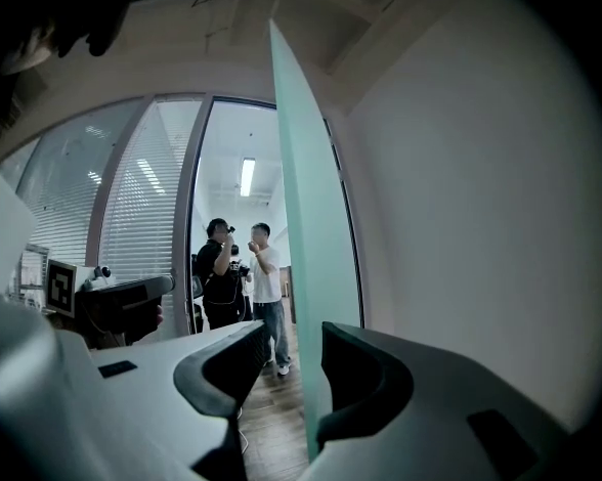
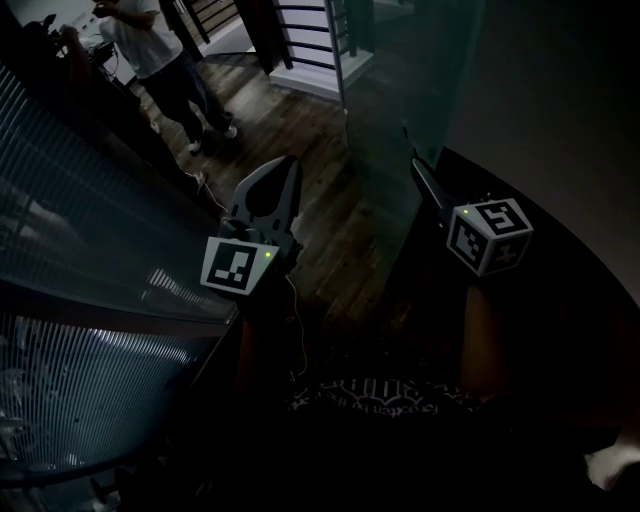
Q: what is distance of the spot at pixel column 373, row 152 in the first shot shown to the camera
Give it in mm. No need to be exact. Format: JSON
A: {"value_mm": 999}
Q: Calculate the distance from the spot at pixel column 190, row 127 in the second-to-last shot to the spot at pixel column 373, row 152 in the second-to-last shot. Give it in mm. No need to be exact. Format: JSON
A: {"value_mm": 1204}
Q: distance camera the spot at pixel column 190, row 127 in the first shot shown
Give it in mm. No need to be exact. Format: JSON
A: {"value_mm": 637}
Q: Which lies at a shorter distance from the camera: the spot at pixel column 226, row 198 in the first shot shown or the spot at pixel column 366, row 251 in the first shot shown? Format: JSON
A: {"value": "spot at pixel column 366, row 251 in the first shot shown"}
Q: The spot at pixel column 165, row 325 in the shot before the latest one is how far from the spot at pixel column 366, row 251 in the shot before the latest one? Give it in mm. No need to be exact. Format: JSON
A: {"value_mm": 1128}
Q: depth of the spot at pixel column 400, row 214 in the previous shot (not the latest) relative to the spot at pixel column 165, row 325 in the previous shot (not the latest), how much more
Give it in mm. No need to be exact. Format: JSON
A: {"value_mm": 423}
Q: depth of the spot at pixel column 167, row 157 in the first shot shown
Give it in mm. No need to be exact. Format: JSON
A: {"value_mm": 565}
